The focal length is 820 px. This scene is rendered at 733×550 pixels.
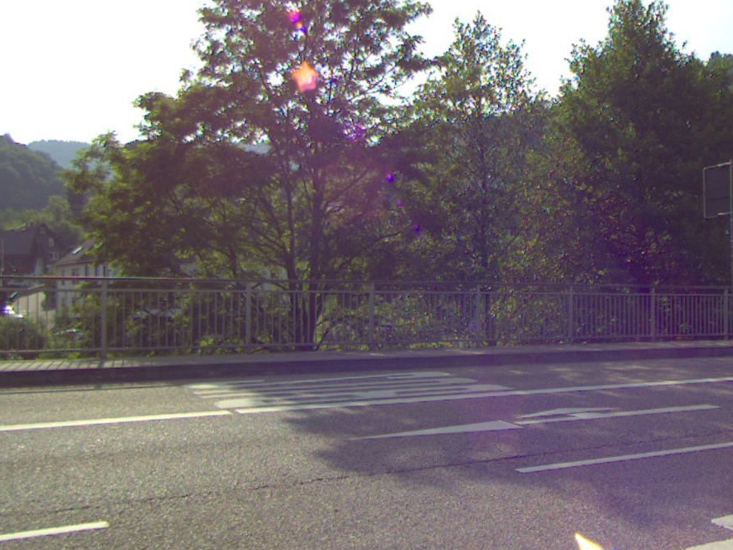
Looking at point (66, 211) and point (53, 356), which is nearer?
point (53, 356)

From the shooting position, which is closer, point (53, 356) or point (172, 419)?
point (53, 356)

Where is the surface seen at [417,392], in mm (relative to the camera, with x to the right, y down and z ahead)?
(631, 1365, 9890)

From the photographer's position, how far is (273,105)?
18.1m

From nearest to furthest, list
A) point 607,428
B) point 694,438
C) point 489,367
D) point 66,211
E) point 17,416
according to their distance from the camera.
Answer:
1. point 17,416
2. point 694,438
3. point 607,428
4. point 489,367
5. point 66,211

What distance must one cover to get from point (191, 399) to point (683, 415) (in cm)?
548

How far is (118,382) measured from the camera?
6170mm

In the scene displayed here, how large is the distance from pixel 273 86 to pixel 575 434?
12.2m

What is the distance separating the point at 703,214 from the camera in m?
24.3

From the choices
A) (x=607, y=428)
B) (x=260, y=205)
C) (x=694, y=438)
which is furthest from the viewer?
(x=260, y=205)

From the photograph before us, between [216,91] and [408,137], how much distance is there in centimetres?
459

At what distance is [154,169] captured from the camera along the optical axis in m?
18.1

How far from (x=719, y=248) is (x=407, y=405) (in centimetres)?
1755

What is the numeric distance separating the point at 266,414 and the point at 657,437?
12.6ft

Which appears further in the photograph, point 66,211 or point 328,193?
point 328,193

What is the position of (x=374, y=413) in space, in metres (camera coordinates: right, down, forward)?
(0.10, 1.38, 8.52)

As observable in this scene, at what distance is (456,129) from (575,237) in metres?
4.83

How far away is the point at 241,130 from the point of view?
2097 centimetres

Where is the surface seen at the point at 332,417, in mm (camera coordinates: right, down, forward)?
(-326, 1353, 8159)

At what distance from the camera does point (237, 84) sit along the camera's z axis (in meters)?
21.9

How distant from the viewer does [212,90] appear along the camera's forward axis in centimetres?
2014

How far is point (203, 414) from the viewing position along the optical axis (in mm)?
8480

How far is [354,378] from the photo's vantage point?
11273mm
